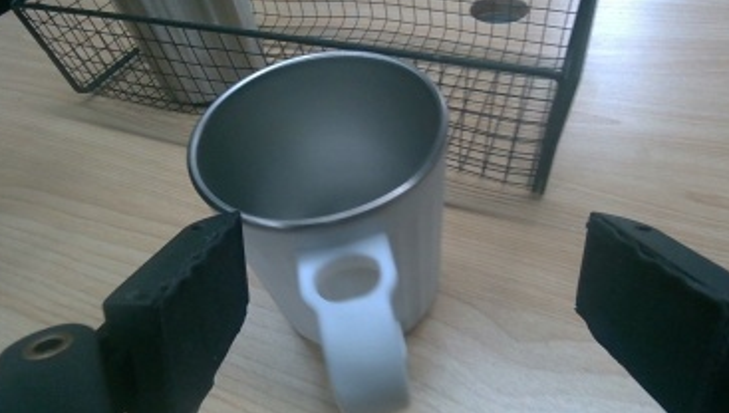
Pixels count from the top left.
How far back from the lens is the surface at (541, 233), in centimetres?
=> 22.3 cm
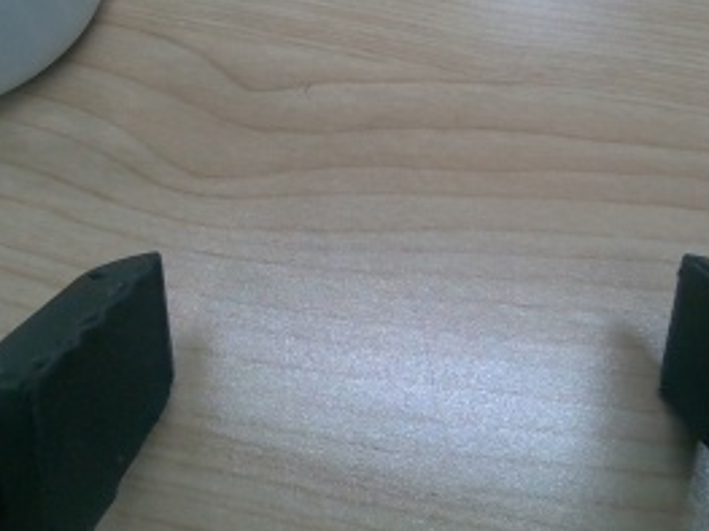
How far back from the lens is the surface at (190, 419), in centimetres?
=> 10.1 cm
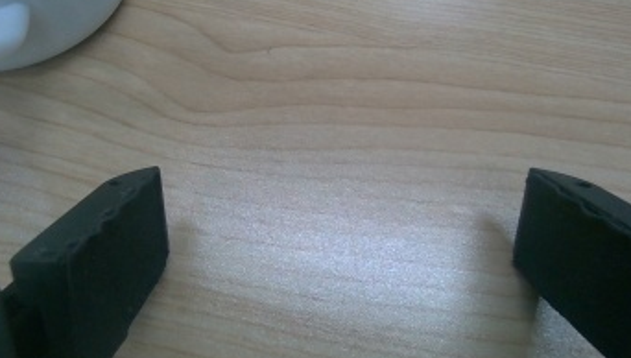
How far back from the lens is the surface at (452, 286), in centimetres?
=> 10.0 cm
